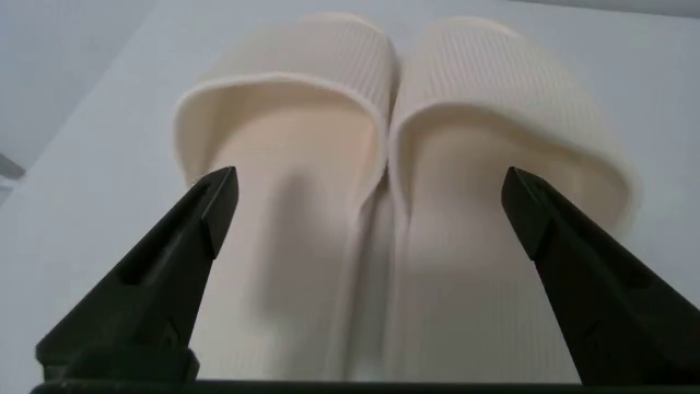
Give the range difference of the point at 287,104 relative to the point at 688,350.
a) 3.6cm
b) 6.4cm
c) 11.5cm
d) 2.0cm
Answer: c) 11.5cm
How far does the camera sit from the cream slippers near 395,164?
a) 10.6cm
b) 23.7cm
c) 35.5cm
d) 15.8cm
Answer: d) 15.8cm
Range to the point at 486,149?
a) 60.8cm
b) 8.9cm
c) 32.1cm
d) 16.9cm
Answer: d) 16.9cm
